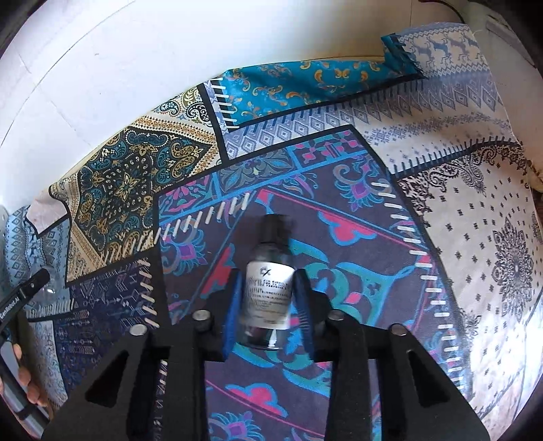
the spot at pixel column 152, row 234 depth: 0.157 m.
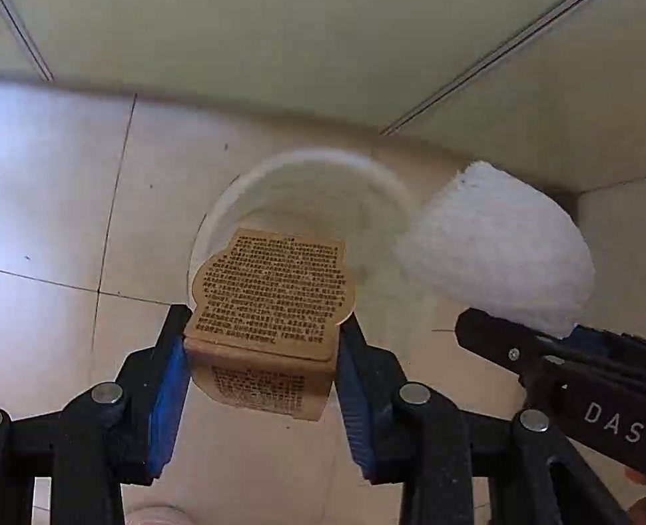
the spot at pixel column 37, row 408 depth: 0.345 m.
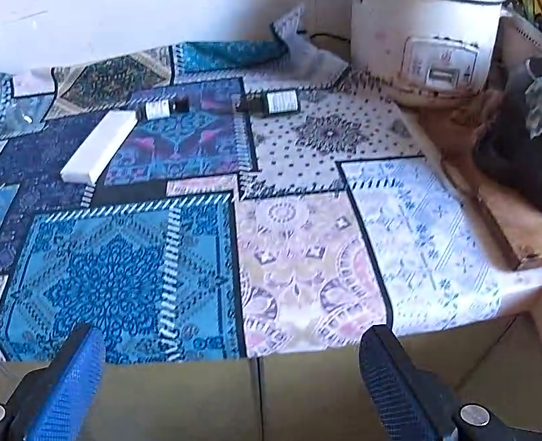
the spot at pixel column 442, row 107 depth: 0.559 m.
